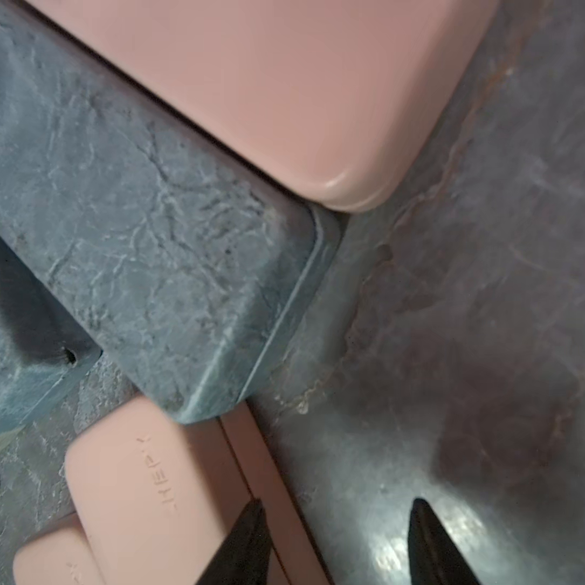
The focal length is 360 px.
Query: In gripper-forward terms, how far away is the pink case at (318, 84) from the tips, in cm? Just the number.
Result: 2.7
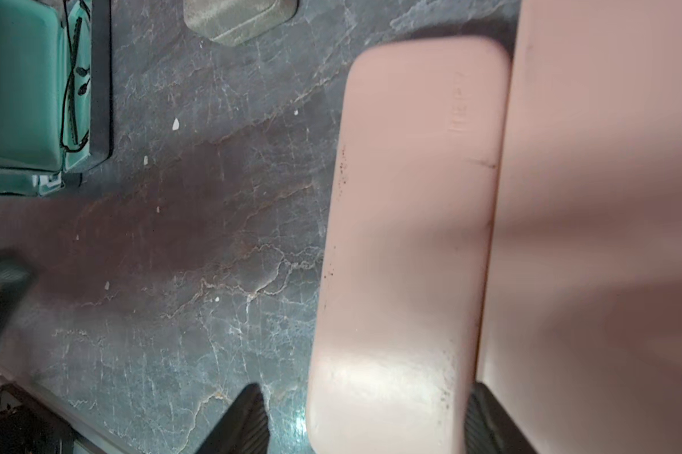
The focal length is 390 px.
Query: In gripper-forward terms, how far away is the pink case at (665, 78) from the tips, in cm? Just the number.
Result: 4.2
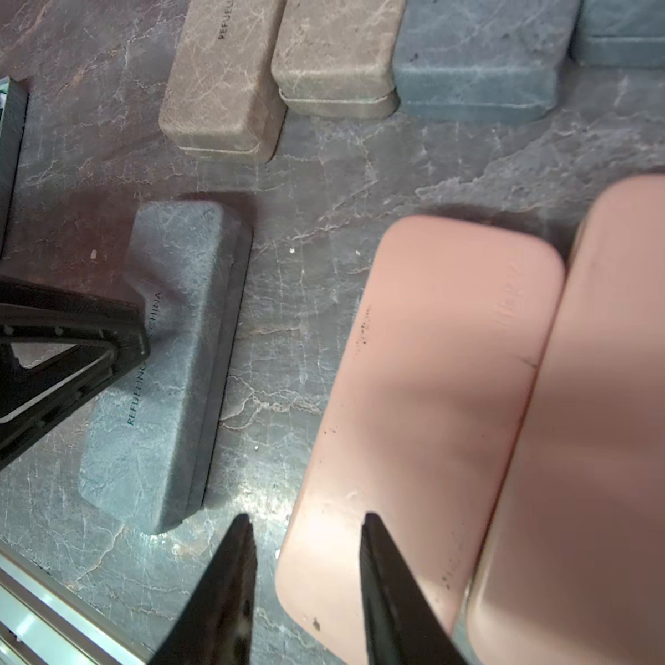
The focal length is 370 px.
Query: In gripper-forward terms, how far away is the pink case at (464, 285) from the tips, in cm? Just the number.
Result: 7.0
